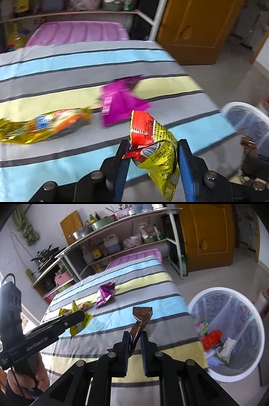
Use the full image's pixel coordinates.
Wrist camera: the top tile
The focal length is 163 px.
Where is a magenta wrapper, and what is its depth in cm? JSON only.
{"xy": [121, 104], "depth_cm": 19.6}
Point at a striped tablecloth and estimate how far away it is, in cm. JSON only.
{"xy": [23, 174], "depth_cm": 11.6}
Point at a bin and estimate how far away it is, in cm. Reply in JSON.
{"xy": [261, 121], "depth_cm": 39.0}
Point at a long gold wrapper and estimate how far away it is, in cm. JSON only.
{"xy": [39, 128], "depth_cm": 14.8}
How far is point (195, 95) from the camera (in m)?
0.283
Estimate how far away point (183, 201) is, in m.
0.148
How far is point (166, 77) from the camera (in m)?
0.300
